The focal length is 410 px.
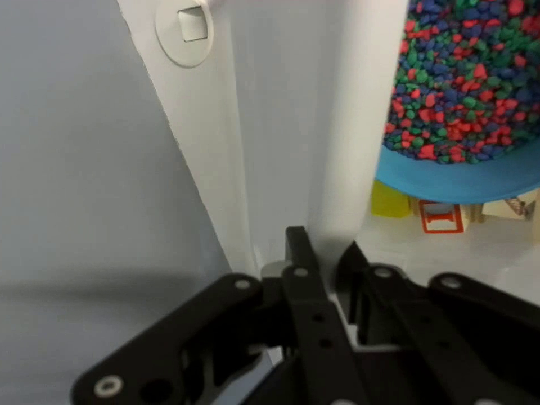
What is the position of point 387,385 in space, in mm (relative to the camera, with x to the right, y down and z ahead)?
(24, 38, 87)

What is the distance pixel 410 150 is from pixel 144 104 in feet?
0.97

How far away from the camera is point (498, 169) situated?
0.979 feet

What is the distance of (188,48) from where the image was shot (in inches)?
18.08

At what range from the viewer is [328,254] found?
0.15 meters

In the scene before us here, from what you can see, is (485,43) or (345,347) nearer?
(345,347)

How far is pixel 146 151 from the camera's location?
0.45 meters

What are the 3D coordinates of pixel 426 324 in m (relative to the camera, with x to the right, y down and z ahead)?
(0.036, 0.028, 0.097)

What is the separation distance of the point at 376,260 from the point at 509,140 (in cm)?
16.3

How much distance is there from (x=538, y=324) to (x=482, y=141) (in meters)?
0.23

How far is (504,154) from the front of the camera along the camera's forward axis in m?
0.30

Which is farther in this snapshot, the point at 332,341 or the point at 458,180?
the point at 458,180

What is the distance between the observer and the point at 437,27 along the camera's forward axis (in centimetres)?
28.5

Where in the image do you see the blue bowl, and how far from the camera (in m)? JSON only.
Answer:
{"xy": [464, 185], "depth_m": 0.305}

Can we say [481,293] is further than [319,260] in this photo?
No

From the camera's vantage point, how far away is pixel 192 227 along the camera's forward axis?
50.0cm

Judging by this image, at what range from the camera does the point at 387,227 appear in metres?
0.41

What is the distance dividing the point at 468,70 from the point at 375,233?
174 millimetres
